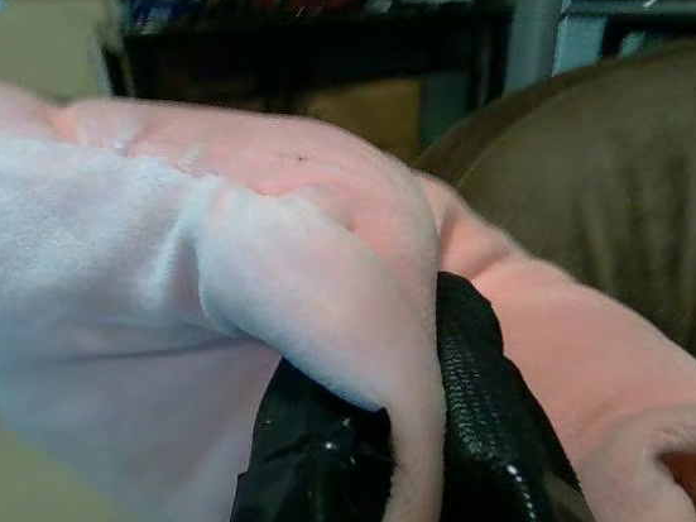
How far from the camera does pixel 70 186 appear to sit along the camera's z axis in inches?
3.71

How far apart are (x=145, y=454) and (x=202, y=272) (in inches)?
2.81

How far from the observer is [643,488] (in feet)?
0.23

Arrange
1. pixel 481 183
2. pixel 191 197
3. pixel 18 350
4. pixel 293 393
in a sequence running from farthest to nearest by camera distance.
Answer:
pixel 481 183, pixel 18 350, pixel 191 197, pixel 293 393

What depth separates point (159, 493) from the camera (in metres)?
0.13

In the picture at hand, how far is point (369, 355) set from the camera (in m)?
0.06

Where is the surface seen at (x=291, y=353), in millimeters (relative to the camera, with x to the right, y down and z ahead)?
(-7, 11, 62)

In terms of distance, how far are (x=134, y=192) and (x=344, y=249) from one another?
48 millimetres

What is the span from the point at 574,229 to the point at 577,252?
2.3 centimetres

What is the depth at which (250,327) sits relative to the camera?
2.60 inches

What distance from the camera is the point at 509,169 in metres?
0.49

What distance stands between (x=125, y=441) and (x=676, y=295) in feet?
1.74

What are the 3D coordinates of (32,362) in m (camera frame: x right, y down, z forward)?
(-0.069, 0.022, 0.112)

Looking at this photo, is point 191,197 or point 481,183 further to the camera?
point 481,183

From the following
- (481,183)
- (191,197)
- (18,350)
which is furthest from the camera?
(481,183)

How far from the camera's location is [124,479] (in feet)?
0.42

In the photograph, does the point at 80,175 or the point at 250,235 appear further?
the point at 80,175

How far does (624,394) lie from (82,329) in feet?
0.34

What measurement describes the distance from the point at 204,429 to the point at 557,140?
0.48 meters

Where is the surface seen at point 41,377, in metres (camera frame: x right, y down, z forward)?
(-0.070, 0.026, 0.116)

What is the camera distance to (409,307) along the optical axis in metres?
0.07

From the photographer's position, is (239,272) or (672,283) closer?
(239,272)

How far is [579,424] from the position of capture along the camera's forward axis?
8.5 centimetres
